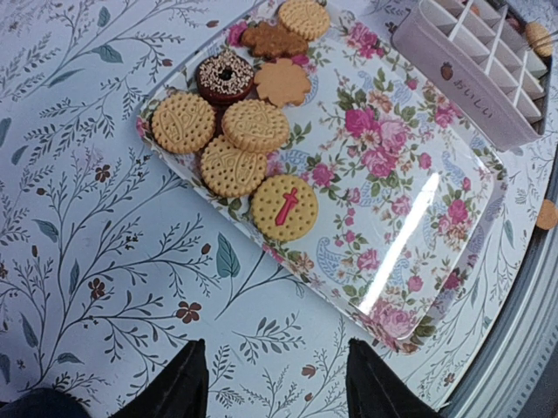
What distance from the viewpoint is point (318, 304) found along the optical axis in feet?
0.710

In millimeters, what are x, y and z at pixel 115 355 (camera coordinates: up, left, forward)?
(-119, 127, 191)

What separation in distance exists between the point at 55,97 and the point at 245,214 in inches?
8.14

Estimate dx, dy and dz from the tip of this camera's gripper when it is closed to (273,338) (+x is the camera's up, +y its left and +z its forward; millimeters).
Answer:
(-49, 3, 116)

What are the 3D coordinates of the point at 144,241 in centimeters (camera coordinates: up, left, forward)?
(-2.7, 9.8, 20.6)

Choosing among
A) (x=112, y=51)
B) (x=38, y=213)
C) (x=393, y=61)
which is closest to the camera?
(x=38, y=213)

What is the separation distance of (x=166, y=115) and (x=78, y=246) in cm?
12.4

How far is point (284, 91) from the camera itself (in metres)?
0.216

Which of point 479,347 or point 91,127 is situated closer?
point 91,127

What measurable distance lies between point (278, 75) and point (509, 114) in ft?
0.706

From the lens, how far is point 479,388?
8.96 inches

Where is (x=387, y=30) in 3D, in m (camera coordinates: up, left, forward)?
(0.182, -0.116, 0.258)

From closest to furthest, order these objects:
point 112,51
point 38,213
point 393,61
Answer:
point 38,213, point 112,51, point 393,61

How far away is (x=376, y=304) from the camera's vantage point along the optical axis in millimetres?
220

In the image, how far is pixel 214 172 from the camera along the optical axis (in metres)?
0.204

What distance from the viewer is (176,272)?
20.6 cm

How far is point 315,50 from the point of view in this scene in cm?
23.9

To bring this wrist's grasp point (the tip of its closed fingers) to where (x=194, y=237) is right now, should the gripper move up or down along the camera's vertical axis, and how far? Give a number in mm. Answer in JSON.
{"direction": "up", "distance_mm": 28}

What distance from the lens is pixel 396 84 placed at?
0.808 feet

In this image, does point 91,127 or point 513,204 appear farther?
point 513,204

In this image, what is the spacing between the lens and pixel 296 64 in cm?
22.0

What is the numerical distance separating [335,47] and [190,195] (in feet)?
0.600

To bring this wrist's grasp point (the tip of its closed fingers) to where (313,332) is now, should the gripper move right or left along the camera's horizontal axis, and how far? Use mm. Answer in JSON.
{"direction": "right", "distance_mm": 28}

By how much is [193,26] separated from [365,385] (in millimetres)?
286

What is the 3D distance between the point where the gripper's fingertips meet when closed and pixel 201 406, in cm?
3.2

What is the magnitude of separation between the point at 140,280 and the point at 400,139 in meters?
0.241

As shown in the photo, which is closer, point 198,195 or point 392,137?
point 198,195
